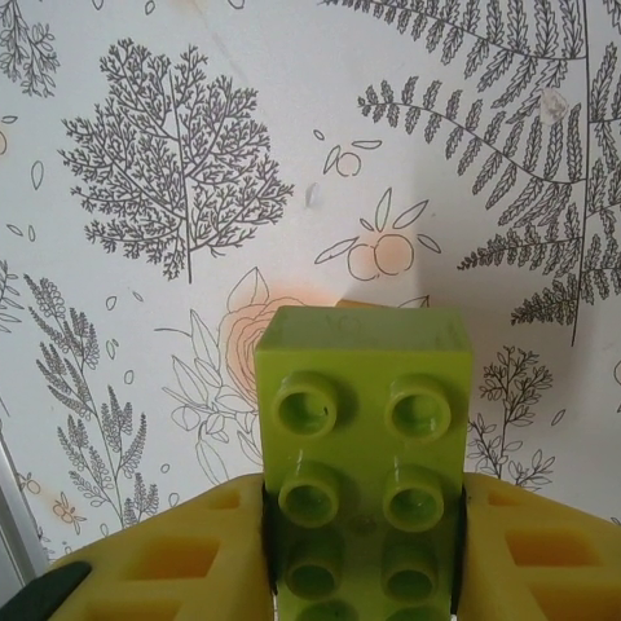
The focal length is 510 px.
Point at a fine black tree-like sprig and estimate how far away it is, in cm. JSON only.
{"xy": [174, 161], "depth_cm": 13.0}
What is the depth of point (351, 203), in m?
0.125
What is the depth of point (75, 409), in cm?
16.8
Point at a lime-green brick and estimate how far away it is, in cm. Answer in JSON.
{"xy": [362, 387], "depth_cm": 7.7}
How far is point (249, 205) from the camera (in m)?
0.131
